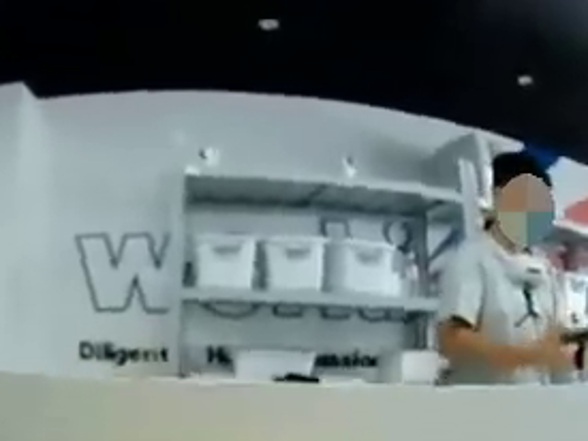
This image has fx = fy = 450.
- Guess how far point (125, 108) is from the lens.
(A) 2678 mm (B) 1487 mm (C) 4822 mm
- A
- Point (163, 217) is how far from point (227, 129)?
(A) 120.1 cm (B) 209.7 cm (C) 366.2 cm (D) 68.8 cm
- D
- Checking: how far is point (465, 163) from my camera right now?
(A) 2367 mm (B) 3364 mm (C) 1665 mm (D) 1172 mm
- A
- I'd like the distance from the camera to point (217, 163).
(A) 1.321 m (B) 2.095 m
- B
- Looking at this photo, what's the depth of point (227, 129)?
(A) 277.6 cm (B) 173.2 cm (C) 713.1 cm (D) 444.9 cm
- A
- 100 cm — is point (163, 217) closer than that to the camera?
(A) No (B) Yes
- A
